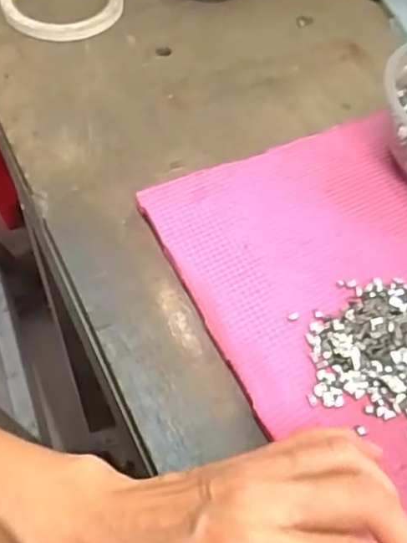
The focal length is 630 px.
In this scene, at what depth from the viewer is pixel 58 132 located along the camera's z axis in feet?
1.447

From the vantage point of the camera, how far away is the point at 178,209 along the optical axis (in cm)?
39.4

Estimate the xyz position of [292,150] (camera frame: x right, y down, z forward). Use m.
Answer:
(0.062, -0.084, 0.431)

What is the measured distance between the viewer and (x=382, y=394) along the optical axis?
0.337 m

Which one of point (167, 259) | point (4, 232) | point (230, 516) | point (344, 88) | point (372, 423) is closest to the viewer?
point (230, 516)

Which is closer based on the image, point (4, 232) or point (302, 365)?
point (302, 365)

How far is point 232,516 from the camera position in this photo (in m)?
0.241

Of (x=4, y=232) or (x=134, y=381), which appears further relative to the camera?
(x=4, y=232)

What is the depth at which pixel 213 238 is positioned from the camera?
15.17 inches

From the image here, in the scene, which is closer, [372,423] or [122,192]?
[372,423]

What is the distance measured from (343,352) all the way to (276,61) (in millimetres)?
254

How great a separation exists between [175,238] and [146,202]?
0.032 m

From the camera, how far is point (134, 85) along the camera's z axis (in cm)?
46.5

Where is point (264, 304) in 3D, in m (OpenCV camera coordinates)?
(0.035, 0.019, 0.366)

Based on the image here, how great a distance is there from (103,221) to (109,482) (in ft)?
0.574

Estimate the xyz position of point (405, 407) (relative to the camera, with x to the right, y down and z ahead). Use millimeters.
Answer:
(107, 72, 334)

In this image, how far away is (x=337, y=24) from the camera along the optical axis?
525 mm

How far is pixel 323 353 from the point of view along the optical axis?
13.64 inches

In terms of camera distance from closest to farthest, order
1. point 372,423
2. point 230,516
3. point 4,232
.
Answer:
point 230,516 → point 372,423 → point 4,232

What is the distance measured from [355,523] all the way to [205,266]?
0.571 ft

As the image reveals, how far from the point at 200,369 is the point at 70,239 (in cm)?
11.7

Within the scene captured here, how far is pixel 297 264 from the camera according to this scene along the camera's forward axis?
1.249ft

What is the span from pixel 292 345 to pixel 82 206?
164mm
